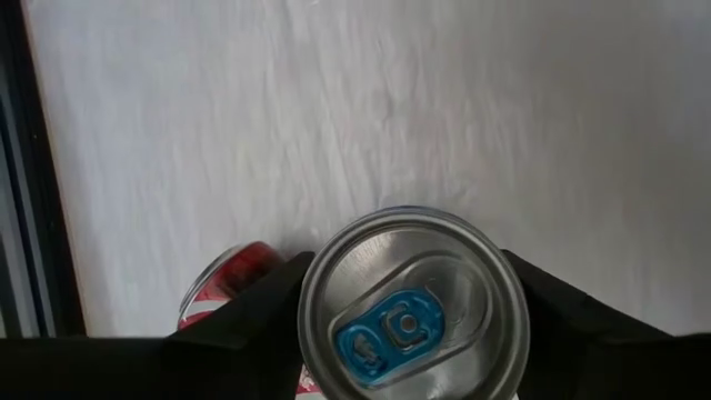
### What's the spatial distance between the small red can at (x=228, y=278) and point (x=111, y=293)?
~141 mm

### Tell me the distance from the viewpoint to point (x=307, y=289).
~81 mm

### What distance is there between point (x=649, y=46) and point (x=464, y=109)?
~100 mm

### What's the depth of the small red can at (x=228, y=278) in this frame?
~167 mm

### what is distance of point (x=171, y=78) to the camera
~238 mm

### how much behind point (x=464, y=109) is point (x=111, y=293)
~42 mm

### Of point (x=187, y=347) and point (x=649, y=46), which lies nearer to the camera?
point (x=187, y=347)

